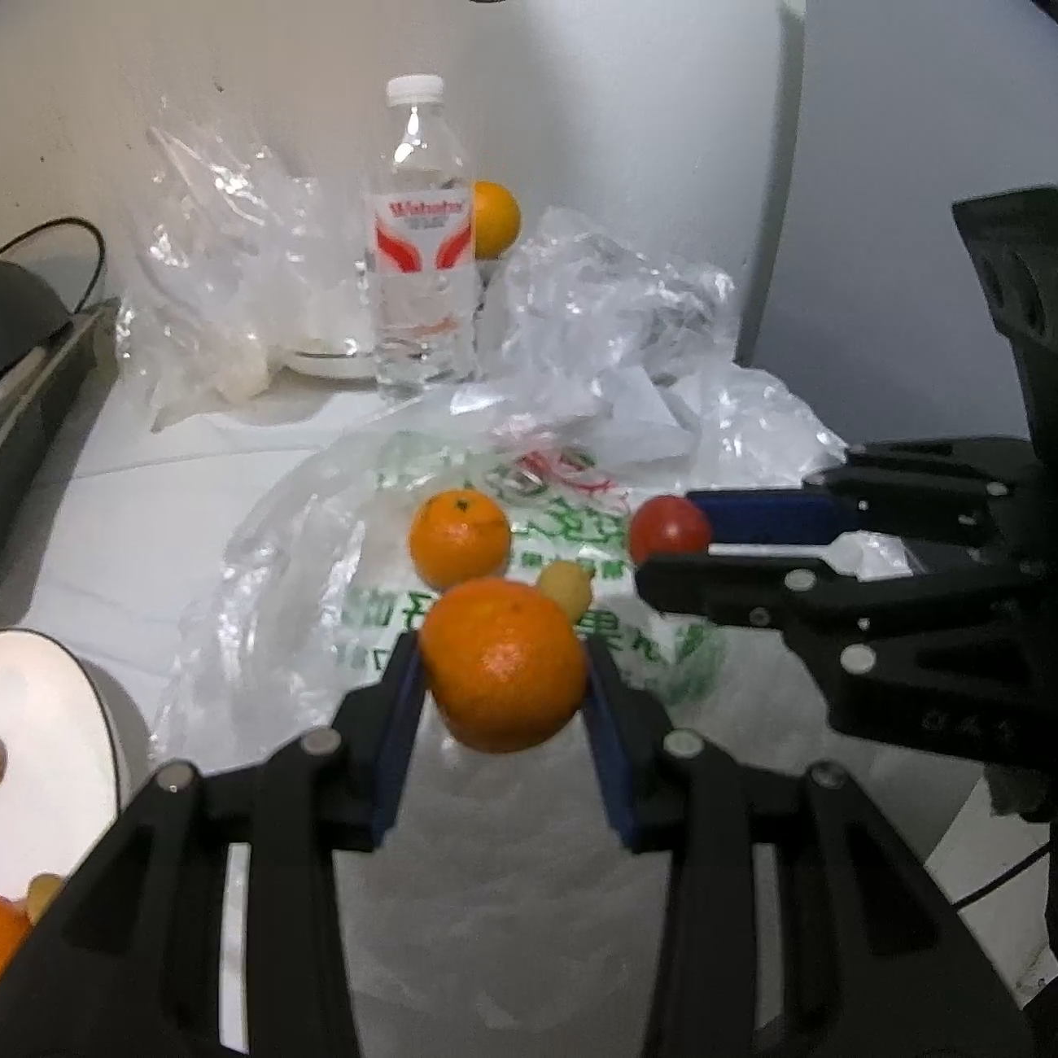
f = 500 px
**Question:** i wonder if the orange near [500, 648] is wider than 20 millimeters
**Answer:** yes

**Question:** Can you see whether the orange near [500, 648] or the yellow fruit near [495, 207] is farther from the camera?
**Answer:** The yellow fruit is further away.

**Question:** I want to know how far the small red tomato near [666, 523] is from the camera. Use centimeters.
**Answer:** Estimated at 14 centimeters.

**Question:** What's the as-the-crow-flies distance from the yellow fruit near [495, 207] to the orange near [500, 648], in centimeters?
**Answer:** It's about 49 centimeters.

